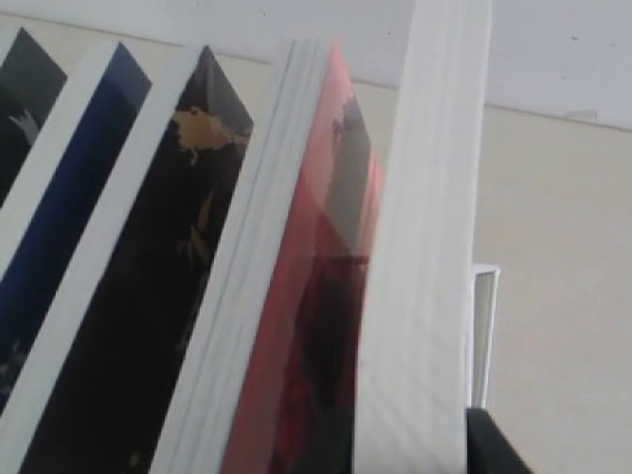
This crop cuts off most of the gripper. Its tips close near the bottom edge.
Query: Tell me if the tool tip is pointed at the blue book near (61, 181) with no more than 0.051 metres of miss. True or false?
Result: False
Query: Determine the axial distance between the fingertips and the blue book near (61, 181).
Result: 0.079 metres
